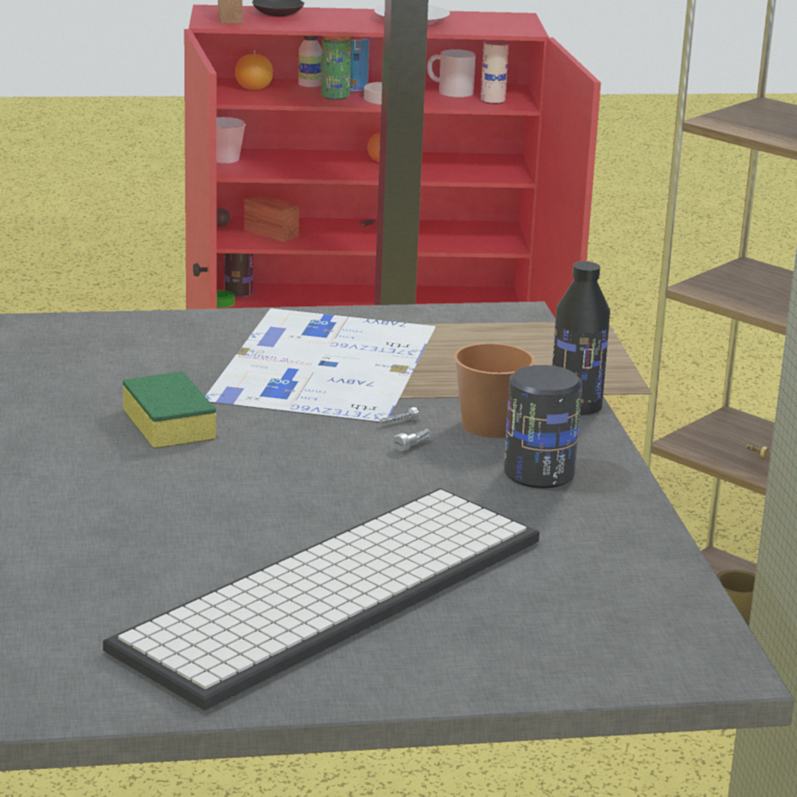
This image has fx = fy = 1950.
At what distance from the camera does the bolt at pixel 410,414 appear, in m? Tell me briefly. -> About 2.14 m from the camera.
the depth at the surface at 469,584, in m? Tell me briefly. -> I'd estimate 1.82 m.
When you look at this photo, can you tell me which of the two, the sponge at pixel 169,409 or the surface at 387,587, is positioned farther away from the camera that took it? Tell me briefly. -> The sponge at pixel 169,409 is deeper.
